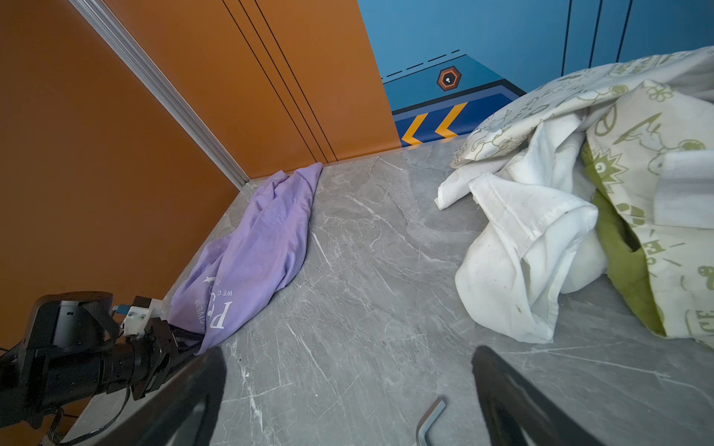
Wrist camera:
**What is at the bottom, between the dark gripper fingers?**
It is a bent grey metal rod that looks like a hex key.

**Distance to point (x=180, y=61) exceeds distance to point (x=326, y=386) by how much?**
Roughly 327 millimetres.

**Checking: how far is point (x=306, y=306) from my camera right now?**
Roughly 438 millimetres.

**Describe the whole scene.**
A grey marbled surface is bordered by orange and blue panels, one of them with yellow chevrons. A purple cloth with white lettering lies on the left, near a black robotic device with cables, and white and green-patterned fabric is heaped on the right. Two blurry dark gripper fingers show at the bottom, with a bent metal rod between them.

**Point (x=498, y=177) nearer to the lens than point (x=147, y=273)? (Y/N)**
Y.

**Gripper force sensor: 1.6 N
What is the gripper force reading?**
The gripper force sensor reads 1.6 N.

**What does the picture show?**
A robot's wrist camera looks over a grey marbled surface with a purple cloth, a bent metal rod and a heap of white and patterned fabric on it.

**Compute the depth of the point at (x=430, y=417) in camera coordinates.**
Roughly 264 millimetres.

